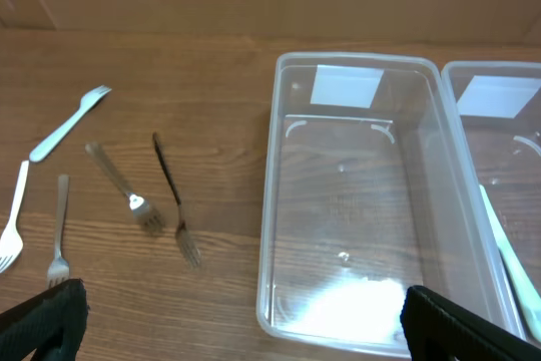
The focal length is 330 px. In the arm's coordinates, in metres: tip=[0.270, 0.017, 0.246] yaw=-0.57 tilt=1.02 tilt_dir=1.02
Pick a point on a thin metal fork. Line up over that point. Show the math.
Thin metal fork: at (59, 267)
Where the gripper would land: (250, 358)
Offset right in the picture: about -0.214 m
Offset up in the picture: about 0.087 m
Picture right, in the arm's axes = (cos(yaw), sin(yaw)) = (cos(-0.57), sin(-0.57)) = (0.842, -0.540)
Picture up, in the arm's axes = (-sin(yaw), cos(yaw)) = (0.540, 0.842)
Move = offset right * picture right + offset up * picture up = -0.214 * (0.842, -0.540) + 0.087 * (0.540, 0.842) = (-0.133, 0.189) m
Goal = tip + move = (0.270, 0.017) + (-0.133, 0.189) = (0.137, 0.206) m
Distance to move = sqrt((-0.133)^2 + 0.189^2) = 0.231 m
Lined up to begin with (within 0.02 m)? 0.231 >= 0.02, so no
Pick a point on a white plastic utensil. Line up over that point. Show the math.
White plastic utensil: at (540, 321)
Where the gripper would land: (250, 358)
Offset right in the picture: about 0.282 m
Offset up in the picture: about 0.034 m
Picture right, in the arm's axes = (cos(yaw), sin(yaw)) = (cos(-0.57), sin(-0.57)) = (0.842, -0.540)
Picture up, in the arm's axes = (-sin(yaw), cos(yaw)) = (0.540, 0.842)
Move = offset right * picture right + offset up * picture up = 0.282 * (0.842, -0.540) + 0.034 * (0.540, 0.842) = (0.256, -0.124) m
Goal = tip + move = (0.270, 0.017) + (0.256, -0.124) = (0.526, -0.107) m
Distance to move = sqrt(0.256^2 + (-0.124)^2) = 0.284 m
Lined up to begin with (within 0.02 m)? 0.284 >= 0.02, so no
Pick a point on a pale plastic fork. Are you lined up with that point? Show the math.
Pale plastic fork: at (10, 244)
Where the gripper would land: (250, 358)
Offset right in the picture: about -0.281 m
Offset up in the picture: about 0.114 m
Picture right, in the arm's axes = (cos(yaw), sin(yaw)) = (cos(-0.57), sin(-0.57)) = (0.842, -0.540)
Picture up, in the arm's axes = (-sin(yaw), cos(yaw)) = (0.540, 0.842)
Move = offset right * picture right + offset up * picture up = -0.281 * (0.842, -0.540) + 0.114 * (0.540, 0.842) = (-0.175, 0.248) m
Goal = tip + move = (0.270, 0.017) + (-0.175, 0.248) = (0.095, 0.265) m
Distance to move = sqrt((-0.175)^2 + 0.248^2) = 0.304 m
Lined up (within 0.02 m)? 0.304 >= 0.02, so no
